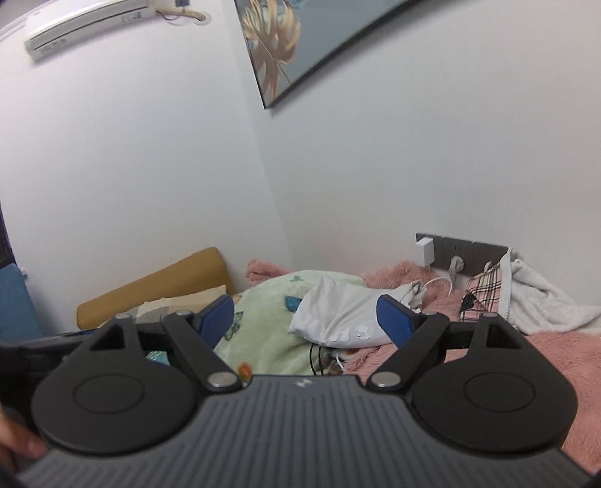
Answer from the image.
less depth (the surface at 444,137 vs the surface at 536,277) = surface at 536,277
depth to the surface at 148,201 (m) = 1.196
the surface at 357,108 camera range (m) = 0.701
the surface at 503,51 vs the surface at 397,9 nearer camera = surface at 503,51
depth reading for the surface at 361,15 (m) = 0.506
the surface at 503,51 to the surface at 444,137 straight line (m) = 0.237
distance from the surface at 357,108 to the surface at 397,9 (m) = 0.305
